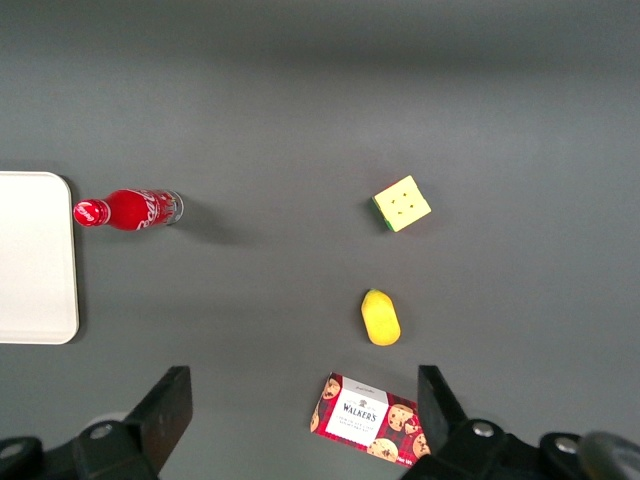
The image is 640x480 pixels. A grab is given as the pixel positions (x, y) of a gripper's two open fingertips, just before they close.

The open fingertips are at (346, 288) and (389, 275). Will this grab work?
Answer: No

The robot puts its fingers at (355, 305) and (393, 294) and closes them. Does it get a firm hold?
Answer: Yes

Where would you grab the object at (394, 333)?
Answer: [[357, 322], [399, 309]]

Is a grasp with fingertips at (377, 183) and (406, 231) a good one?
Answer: Yes

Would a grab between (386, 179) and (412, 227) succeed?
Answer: Yes

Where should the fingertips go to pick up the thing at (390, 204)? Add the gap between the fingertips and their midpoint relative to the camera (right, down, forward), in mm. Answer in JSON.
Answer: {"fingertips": [[373, 218], [422, 189]], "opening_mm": 79, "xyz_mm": [103, -51, 543]}

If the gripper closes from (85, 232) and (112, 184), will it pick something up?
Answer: Yes

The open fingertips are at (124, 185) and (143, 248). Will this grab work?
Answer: No

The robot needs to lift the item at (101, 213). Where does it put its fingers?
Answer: [[95, 244], [124, 185]]

